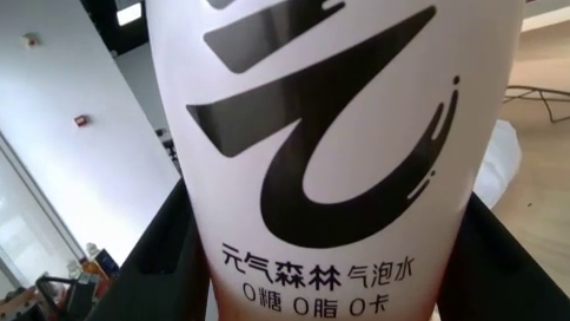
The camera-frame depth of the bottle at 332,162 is 6.1 cm.
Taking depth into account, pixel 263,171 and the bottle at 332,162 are 1.1 cm apart.
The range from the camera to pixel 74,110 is 295.7 cm.
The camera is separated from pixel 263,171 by 6.3 cm.
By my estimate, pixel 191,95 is 6.1 cm from the camera.
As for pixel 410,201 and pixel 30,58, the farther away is pixel 30,58.
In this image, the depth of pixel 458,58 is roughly 5.6 cm.
